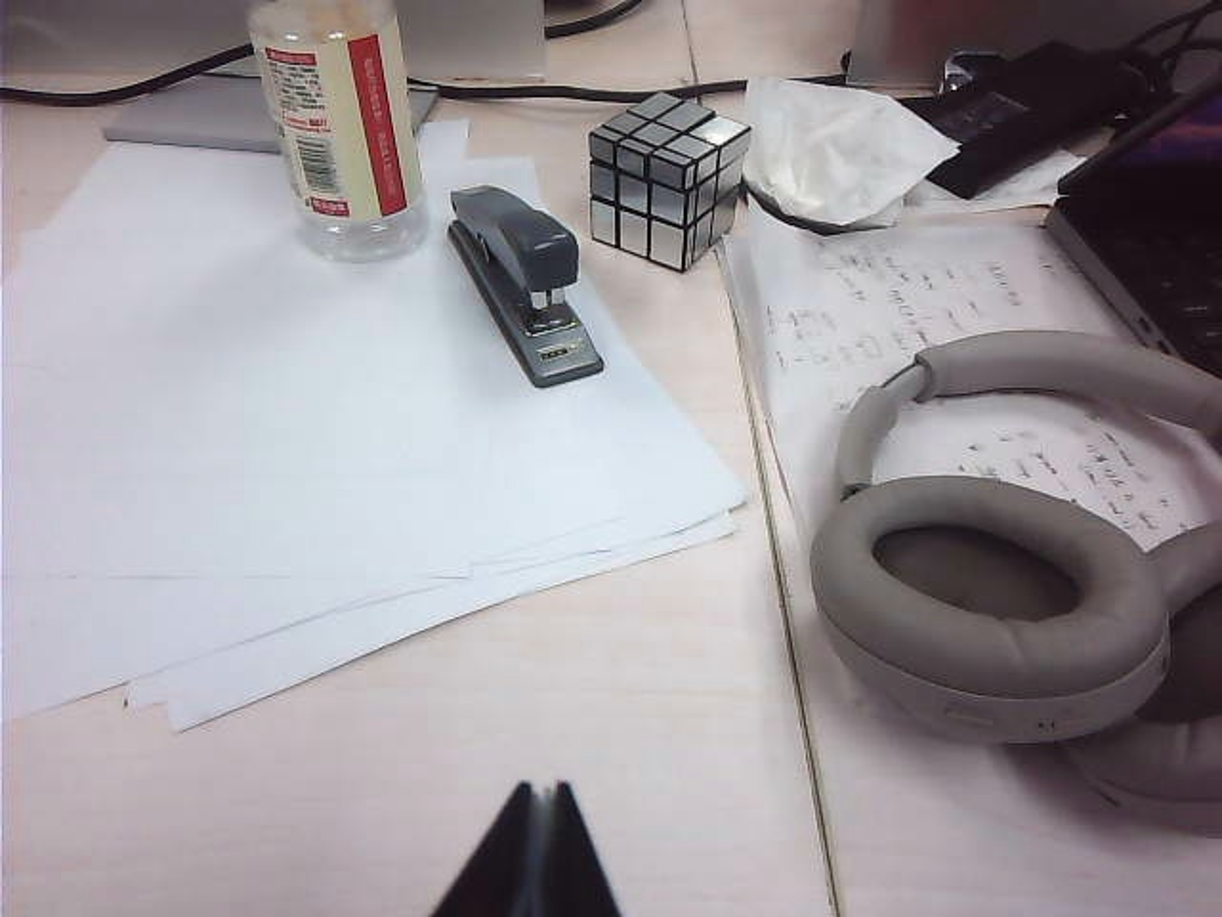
Q: To stop the bottle at [329, 56] from being pushed sideways into the laptop at [1135, 220], which side of the bottle at [329, 56] should a stopper go on, left or right, as the camera sees it?
A: right
Q: Approaching the laptop at [1135, 220] to sweep it over to the stapler at [520, 256]: come at it from the right or left, in camera terms?
A: right
Q: For a person standing where the camera is and facing the same way, which hand, right or left, is nearer to the bottle at [329, 56]?
A: left
